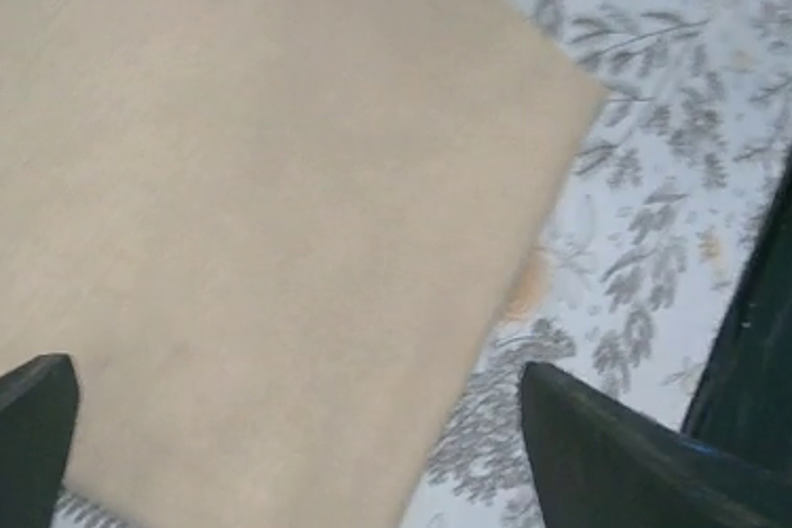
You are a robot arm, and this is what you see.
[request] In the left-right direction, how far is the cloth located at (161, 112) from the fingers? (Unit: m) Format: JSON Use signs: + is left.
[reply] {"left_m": 0.05}
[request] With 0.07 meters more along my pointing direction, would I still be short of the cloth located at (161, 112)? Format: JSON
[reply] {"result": true}
